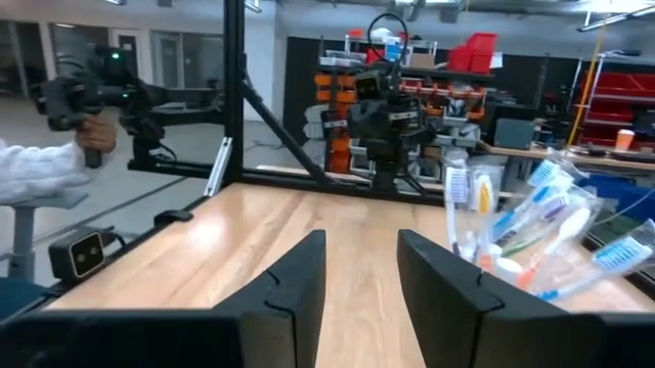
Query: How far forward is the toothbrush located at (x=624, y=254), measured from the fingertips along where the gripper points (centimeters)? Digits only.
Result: 15
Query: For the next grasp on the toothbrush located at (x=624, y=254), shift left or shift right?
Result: right
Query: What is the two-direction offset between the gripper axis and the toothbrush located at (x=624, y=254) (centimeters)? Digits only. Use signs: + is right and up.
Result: [25, -10]
